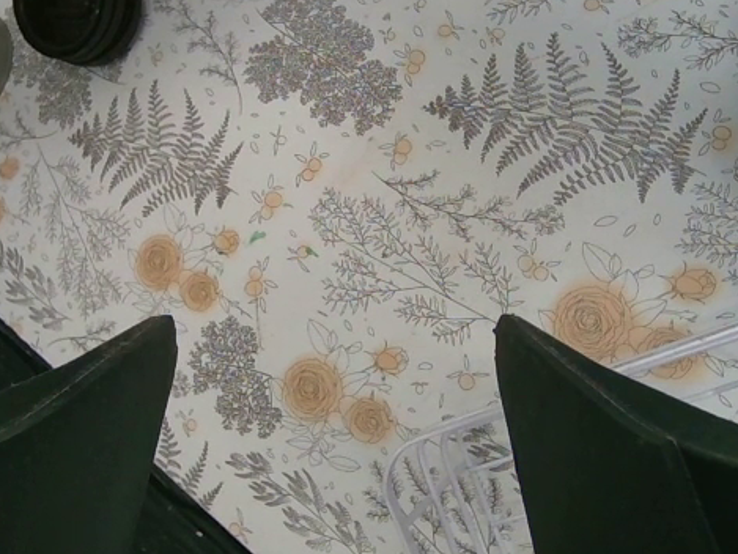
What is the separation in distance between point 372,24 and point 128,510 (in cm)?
36.4

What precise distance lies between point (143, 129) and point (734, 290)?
0.399m

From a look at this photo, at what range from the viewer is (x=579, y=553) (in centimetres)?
10.1

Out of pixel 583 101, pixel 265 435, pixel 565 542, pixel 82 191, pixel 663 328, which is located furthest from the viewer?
pixel 82 191

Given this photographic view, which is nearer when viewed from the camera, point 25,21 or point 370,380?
point 370,380

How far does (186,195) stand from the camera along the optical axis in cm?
43.7

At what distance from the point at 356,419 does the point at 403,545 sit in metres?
0.076

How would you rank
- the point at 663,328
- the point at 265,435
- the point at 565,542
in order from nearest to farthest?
the point at 565,542 < the point at 663,328 < the point at 265,435

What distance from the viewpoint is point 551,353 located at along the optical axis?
11.8 cm

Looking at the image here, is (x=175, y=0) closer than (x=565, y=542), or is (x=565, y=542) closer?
(x=565, y=542)

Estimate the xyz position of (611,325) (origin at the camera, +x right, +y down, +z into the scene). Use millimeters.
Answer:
(133, 26, 347)

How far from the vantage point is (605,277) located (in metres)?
0.350

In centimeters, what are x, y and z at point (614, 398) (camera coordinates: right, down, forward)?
(3.7, 1.8, 9.6)

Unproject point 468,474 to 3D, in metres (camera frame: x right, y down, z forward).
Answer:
(0.056, 0.113, 0.361)

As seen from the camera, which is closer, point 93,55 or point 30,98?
point 93,55

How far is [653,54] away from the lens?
354 millimetres

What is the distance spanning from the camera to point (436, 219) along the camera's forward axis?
382 mm

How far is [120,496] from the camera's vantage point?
113 mm

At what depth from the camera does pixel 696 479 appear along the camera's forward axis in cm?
6.8

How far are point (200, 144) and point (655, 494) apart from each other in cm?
41.2

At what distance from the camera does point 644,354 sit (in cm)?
33.9

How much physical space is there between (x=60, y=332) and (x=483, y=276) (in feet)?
1.039

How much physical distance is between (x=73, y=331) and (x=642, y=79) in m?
0.421
